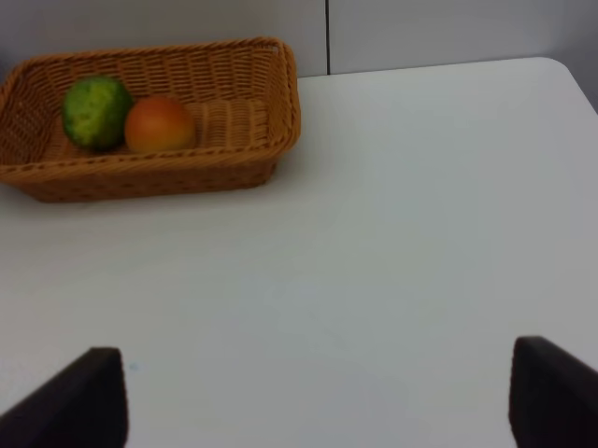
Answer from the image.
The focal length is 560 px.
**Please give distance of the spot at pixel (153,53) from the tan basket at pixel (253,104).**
About 10.9 centimeters.

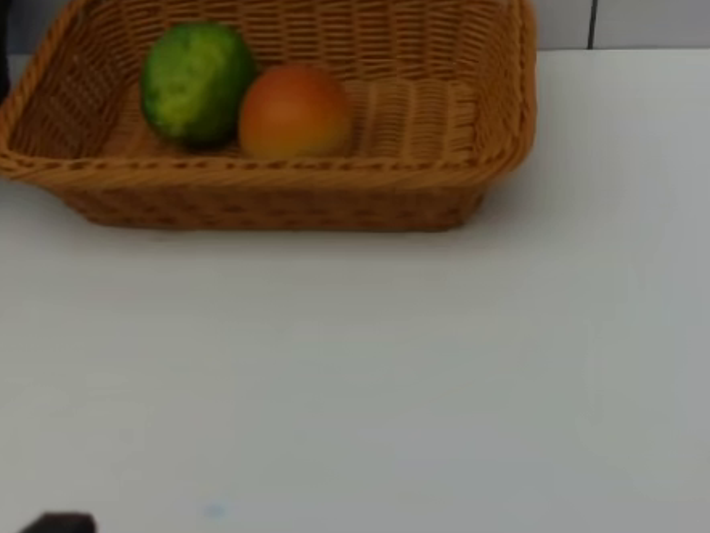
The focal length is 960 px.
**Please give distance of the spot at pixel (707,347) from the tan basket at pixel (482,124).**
About 18.1 centimeters.

